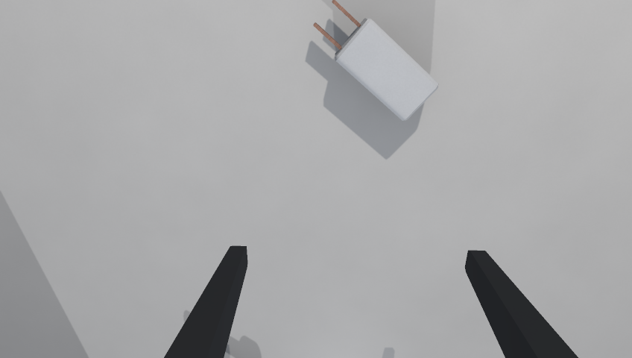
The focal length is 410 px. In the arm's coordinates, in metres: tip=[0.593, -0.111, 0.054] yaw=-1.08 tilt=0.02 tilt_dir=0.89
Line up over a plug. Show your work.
Plug: at (383, 67)
Where the gripper would land: (348, 186)
Gap right in the picture ≈ 0.011 m
Gap up in the picture ≈ 0.068 m
Picture right, in the arm's axes = (cos(yaw), sin(yaw)) = (cos(-1.08), sin(-1.08)) = (0.471, -0.882)
Picture up, in the arm's axes = (-sin(yaw), cos(yaw)) = (0.882, 0.471)
Move = gap right × picture right + gap up × picture up = 0.011 × (0.471, -0.882) + 0.068 × (0.882, 0.471) = (0.065, 0.022) m
Goal = tip + move = (0.593, -0.111) + (0.065, 0.022) = (0.658, -0.089) m
Distance to move = √(0.065² + 0.022²) = 0.069 m
Lined up before the move (within 0.02 m)? 0.069 ≥ 0.02, so no
